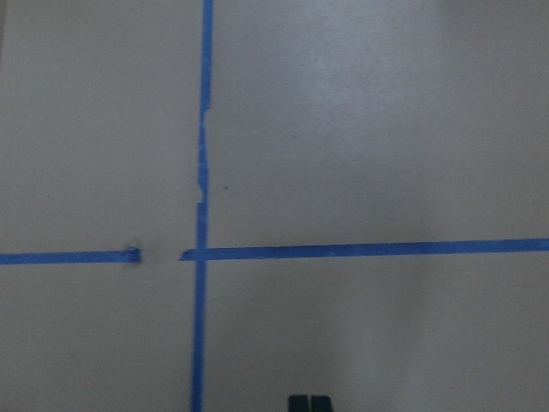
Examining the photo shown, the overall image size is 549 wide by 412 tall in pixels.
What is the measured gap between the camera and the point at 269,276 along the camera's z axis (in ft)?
1.098

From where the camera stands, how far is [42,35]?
1.292 feet

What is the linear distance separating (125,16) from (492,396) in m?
0.464

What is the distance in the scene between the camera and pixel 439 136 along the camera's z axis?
1.109ft

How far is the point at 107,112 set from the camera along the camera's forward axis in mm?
373

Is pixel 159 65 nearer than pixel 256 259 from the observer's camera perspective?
No

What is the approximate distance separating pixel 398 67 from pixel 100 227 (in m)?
0.302

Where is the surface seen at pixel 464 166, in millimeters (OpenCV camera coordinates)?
(158, -32, 332)

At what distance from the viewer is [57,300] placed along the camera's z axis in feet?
1.154

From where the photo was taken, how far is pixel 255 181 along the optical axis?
0.348m

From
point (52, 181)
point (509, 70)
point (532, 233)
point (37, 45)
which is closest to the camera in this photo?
point (532, 233)

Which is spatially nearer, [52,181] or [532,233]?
[532,233]

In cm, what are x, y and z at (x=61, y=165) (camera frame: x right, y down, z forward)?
(-20.0, -3.7, 37.0)

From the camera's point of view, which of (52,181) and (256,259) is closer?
(256,259)

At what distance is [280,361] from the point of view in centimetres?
32.4

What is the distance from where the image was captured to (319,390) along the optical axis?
0.318 metres

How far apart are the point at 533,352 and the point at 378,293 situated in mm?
125

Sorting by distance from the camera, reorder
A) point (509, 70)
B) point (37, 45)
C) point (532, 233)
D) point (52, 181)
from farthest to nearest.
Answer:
point (37, 45), point (52, 181), point (509, 70), point (532, 233)

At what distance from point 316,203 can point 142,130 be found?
174mm

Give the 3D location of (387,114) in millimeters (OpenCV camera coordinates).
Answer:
(97, -78, 345)

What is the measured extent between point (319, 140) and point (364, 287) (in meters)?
0.132

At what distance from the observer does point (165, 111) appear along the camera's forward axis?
367mm
